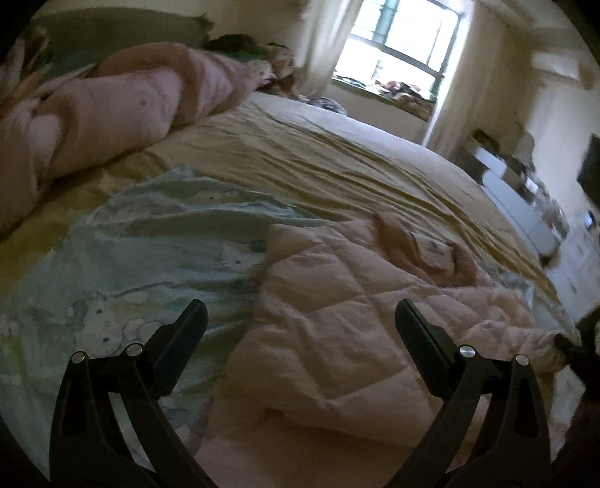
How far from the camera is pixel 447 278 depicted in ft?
1.058

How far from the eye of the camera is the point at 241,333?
217 mm

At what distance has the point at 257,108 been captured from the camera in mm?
951

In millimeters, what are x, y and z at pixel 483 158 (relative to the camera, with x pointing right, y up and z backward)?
(1934, 849, -1749)

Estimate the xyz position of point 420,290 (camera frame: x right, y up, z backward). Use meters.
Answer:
(0.130, -0.055, -0.220)

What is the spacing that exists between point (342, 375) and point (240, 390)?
8.1 cm

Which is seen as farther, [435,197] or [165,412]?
[435,197]

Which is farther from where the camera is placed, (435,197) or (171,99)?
(435,197)

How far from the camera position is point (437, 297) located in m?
0.219

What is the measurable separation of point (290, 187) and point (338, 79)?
237.6 cm

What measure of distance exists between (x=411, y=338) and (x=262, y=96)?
1.522 metres

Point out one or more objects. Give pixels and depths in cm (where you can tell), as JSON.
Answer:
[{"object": "light blue patterned cloth", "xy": [124, 255], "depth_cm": 24.3}, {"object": "yellow bedsheet", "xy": [319, 150], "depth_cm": 66.4}, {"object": "rolled pink duvet", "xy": [113, 109]}, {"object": "pale pink quilted jacket", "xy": [338, 330], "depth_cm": 17.4}, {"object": "window", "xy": [398, 49]}]

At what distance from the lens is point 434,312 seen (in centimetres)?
20.4

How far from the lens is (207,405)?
0.150 m

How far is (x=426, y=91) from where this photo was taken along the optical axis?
207.4 centimetres

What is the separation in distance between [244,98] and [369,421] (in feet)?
3.589

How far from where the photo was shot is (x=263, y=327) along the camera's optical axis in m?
0.178

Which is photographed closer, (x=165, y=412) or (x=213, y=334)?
(x=165, y=412)
